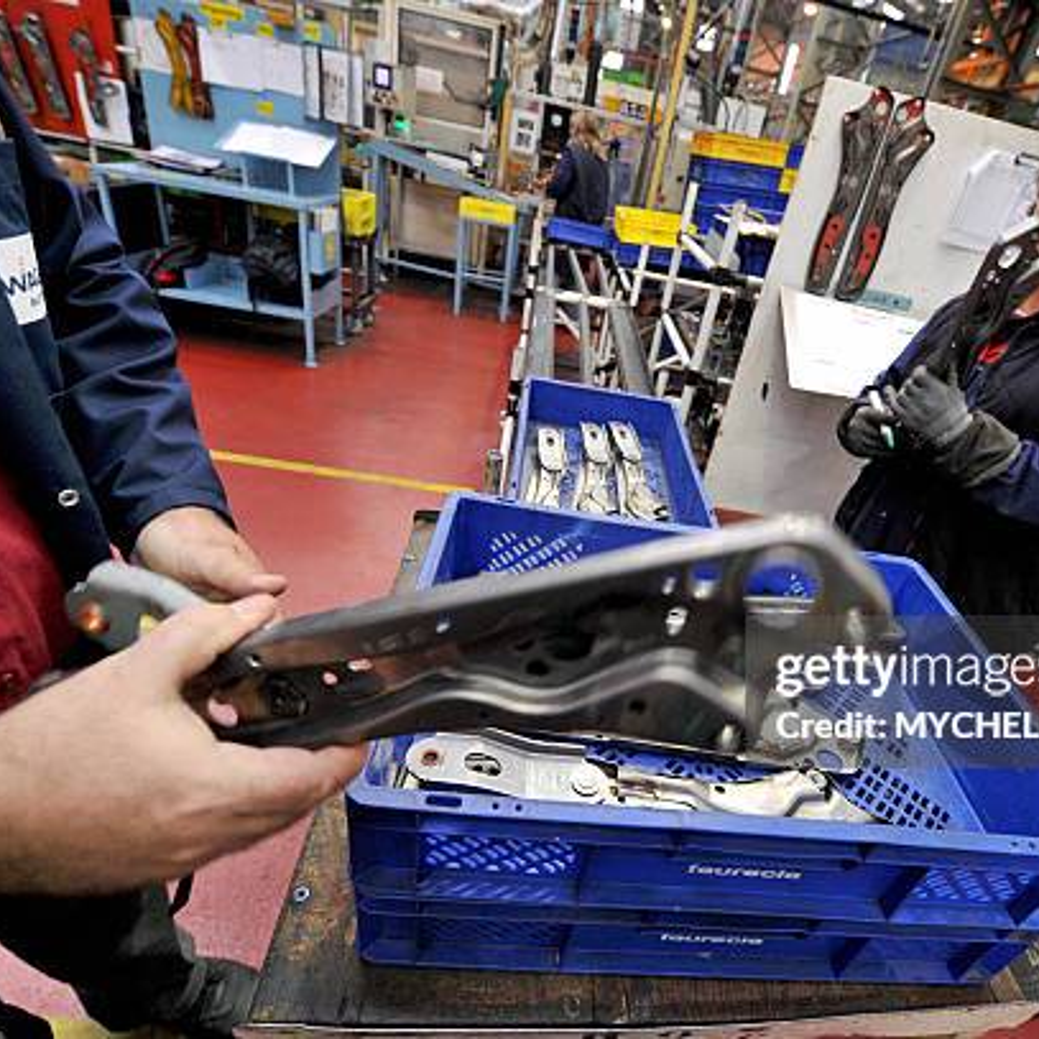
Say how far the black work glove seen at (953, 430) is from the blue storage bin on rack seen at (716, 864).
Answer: 62.1 cm
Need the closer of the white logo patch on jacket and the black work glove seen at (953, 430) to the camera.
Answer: The white logo patch on jacket
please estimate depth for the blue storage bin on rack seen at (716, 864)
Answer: 58.8 cm
